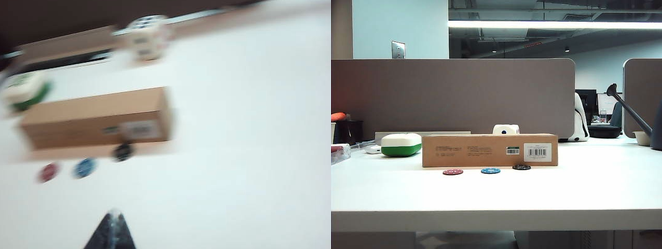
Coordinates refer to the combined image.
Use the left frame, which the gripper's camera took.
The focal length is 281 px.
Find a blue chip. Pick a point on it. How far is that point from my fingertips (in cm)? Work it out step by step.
Where the fingertips would meet: pixel (114, 214), depth: about 9.6 cm
Blue chip: pixel (85, 168), depth: about 48.3 cm
Ahead = object depth - fingertip depth = 48.3 - 9.6 = 38.7 cm
Right of the fingertips: about -8.5 cm
Down from the fingertips: about 7.2 cm
Distance = sqrt(ahead^2 + right^2 + down^2) = sqrt(38.7^2 + (-8.5)^2 + 7.2^2) = 40.3 cm
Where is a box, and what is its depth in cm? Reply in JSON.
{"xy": [96, 117], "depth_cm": 47.3}
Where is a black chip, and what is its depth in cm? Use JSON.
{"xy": [122, 152], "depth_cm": 48.3}
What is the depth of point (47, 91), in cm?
73.7
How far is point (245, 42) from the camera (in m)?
0.622
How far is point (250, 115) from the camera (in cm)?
45.3
